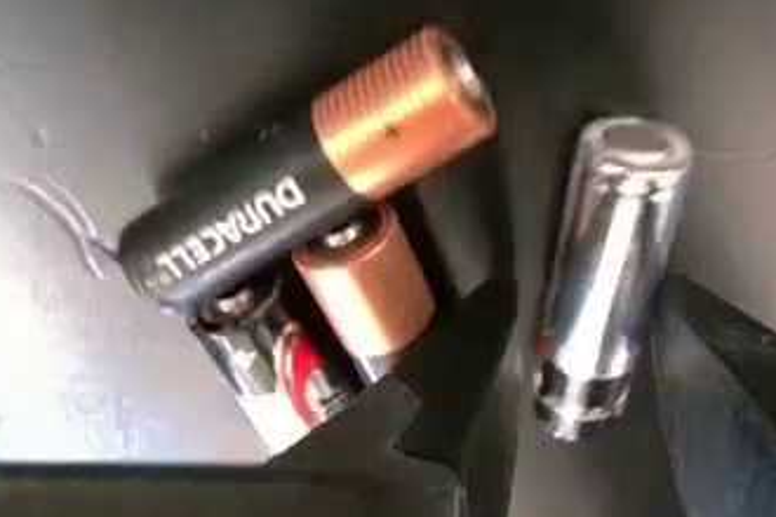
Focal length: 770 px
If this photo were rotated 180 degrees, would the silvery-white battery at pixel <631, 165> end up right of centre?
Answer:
No.
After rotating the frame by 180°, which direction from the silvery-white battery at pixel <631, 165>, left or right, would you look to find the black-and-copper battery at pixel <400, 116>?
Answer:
Right.
